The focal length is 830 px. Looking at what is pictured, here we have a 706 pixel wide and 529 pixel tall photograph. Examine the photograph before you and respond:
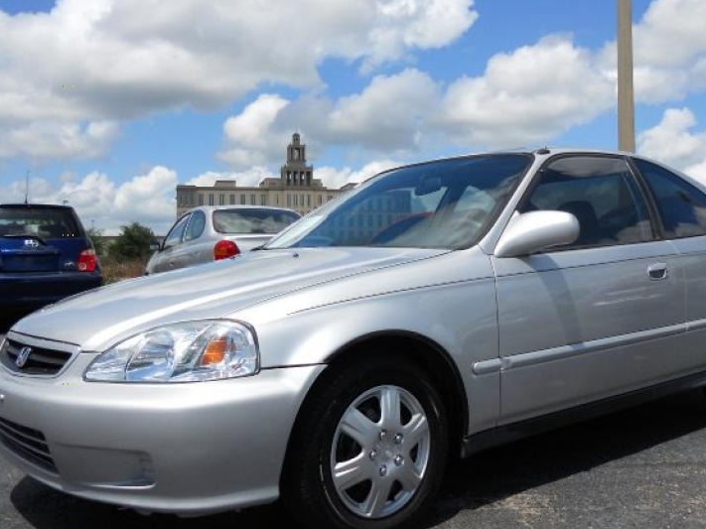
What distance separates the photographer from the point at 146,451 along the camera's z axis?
258 cm

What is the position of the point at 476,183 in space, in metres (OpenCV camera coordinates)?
(0.58, -0.38, 3.88)

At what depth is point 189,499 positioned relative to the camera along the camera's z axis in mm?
2627

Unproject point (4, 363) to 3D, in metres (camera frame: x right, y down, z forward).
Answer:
(-1.36, 0.39, 3.26)

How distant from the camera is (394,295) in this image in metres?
3.01

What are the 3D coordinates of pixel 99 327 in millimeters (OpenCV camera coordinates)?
(-874, 216, 2878)

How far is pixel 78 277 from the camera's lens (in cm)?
983

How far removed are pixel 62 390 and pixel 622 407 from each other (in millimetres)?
2557

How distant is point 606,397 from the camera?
3.81 meters

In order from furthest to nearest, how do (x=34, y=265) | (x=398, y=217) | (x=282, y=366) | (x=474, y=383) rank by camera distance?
(x=34, y=265) → (x=398, y=217) → (x=474, y=383) → (x=282, y=366)

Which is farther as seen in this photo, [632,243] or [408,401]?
[632,243]

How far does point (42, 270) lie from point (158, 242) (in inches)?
88.3

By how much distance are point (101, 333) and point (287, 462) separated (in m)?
0.77

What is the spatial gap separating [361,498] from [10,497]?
5.32ft

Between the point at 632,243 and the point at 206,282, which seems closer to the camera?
the point at 206,282

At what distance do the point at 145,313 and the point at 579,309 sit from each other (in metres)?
1.86

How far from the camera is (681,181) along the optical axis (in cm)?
469

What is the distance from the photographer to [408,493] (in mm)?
3004

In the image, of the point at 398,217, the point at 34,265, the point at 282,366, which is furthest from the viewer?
the point at 34,265

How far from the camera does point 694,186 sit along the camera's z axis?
4769 mm

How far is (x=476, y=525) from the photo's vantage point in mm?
3109

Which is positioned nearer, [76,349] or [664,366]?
[76,349]

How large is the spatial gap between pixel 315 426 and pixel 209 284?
29.8 inches
